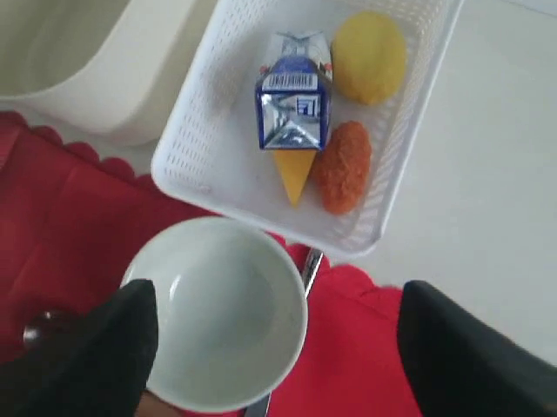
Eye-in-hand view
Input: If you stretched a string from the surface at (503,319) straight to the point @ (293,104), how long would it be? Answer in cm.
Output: About 22.1 centimetres.
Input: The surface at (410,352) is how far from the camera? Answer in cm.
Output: About 11.1 centimetres.
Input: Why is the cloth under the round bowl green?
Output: The cloth under the bowl is actually red, not green.
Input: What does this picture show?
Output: A gripper is held above a pale round bowl on a red cloth, next to a white basket holding a few small items.
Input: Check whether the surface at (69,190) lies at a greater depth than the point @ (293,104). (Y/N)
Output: Y.
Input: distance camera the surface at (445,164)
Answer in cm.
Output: About 33.8 centimetres.
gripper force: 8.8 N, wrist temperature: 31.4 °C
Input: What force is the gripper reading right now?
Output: The gripper force reads 8.8 N.
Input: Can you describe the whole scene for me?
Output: A white plastic basket on a pale surface holds a shiny blue and silver package, a yellow rounded object, a reddish-orange lumpy object and an orange wedge-shaped piece. Below it, a pale round bowl rests on a red cloth with a scalloped edge, with a metal utensil partly hidden under it. Part of a cream-coloured container shows at the top left, and two dark gripper fingers reach in from the bottom.
